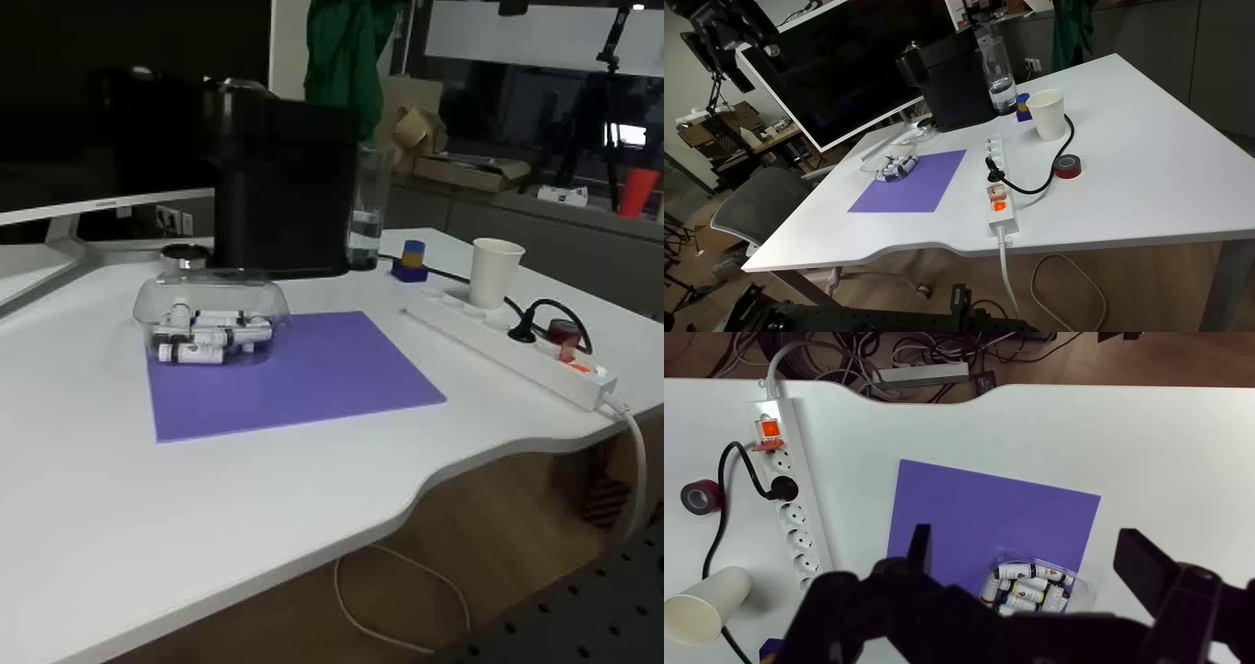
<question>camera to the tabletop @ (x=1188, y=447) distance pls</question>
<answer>around 52.7 cm</answer>
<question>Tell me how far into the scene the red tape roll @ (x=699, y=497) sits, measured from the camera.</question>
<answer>around 53.1 cm</answer>
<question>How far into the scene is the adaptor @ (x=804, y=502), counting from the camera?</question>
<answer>around 52.0 cm</answer>
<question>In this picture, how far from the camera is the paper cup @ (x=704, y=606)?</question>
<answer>around 49.3 cm</answer>
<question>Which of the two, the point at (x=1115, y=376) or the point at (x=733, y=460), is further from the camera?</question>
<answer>the point at (x=1115, y=376)</answer>
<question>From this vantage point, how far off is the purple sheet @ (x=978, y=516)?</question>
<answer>around 56.0 cm</answer>
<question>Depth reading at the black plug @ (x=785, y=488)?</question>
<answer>around 49.8 cm</answer>
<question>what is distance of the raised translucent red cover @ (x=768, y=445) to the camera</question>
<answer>around 47.8 cm</answer>
